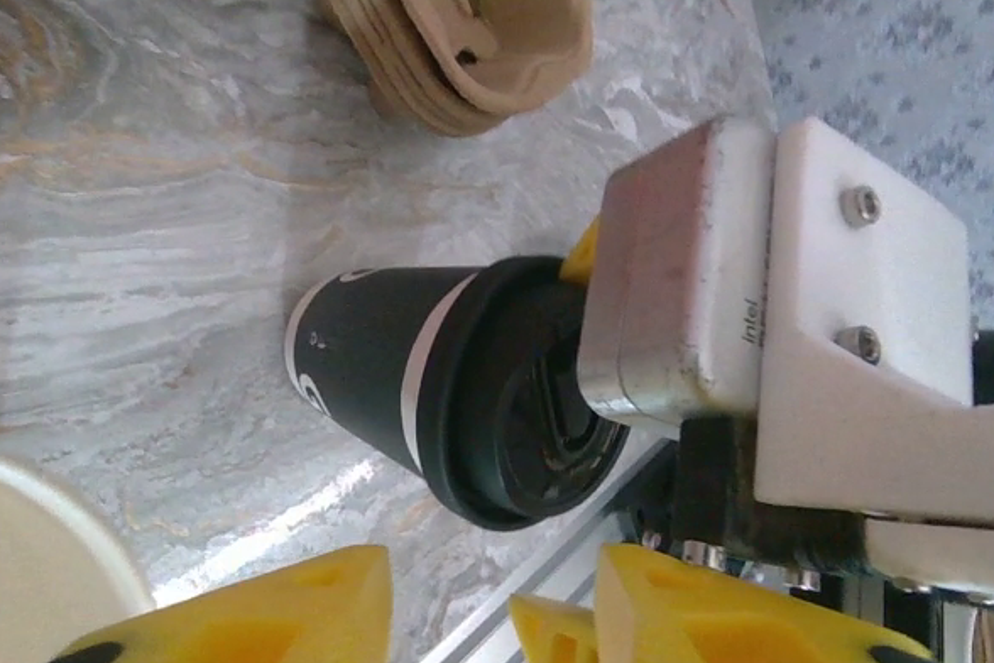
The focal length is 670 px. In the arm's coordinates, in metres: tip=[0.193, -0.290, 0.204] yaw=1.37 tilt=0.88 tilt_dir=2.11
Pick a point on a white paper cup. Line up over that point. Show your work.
White paper cup: at (2, 567)
Spot straight below the gripper: (137, 472)
Offset right in the picture ≈ -0.042 m
Offset up in the picture ≈ -0.019 m
Picture right, in the arm's axes = (cos(yaw), sin(yaw)) = (cos(1.37), sin(1.37)) = (0.199, 0.980)
Picture up, in the arm's axes = (-sin(yaw), cos(yaw)) = (-0.980, 0.199)
Move = offset right × picture right + offset up × picture up = -0.042 × (0.199, 0.980) + (-0.019) × (-0.980, 0.199) = (0.010, -0.045) m
Target = tip + move = (0.193, -0.290) + (0.010, -0.045) = (0.203, -0.335) m
Distance to move = √(0.010² + (-0.045)²) = 0.046 m
Lined up already (within 0.02 m)? 0.046 ≥ 0.02, so no
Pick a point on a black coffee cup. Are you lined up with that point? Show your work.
Black coffee cup: at (391, 391)
Spot straight below the gripper: (137, 472)
Offset right in the picture ≈ 0.048 m
Offset up in the picture ≈ 0.028 m
Picture right, in the arm's axes = (cos(yaw), sin(yaw)) = (cos(1.37), sin(1.37)) = (0.199, 0.980)
Picture up, in the arm's axes = (-sin(yaw), cos(yaw)) = (-0.980, 0.199)
Move = offset right × picture right + offset up × picture up = 0.048 × (0.199, 0.980) + 0.028 × (-0.980, 0.199) = (-0.018, 0.053) m
Target = tip + move = (0.193, -0.290) + (-0.018, 0.053) = (0.175, -0.237) m
Distance to move = √((-0.018)² + 0.053²) = 0.056 m
Lined up (within 0.02 m)? 0.056 ≥ 0.02, so no
